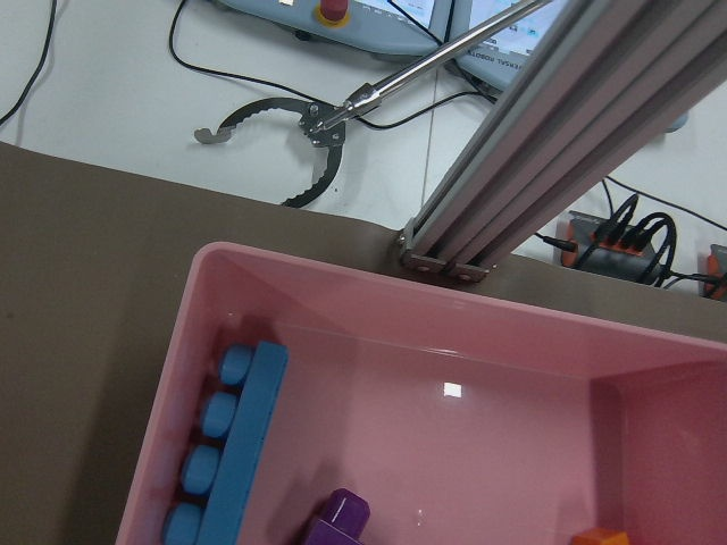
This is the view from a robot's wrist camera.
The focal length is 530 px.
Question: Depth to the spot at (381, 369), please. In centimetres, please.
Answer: about 36.6 cm

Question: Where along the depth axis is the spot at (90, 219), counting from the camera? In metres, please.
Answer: about 0.361 m

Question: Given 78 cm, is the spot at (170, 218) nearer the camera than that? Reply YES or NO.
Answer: YES

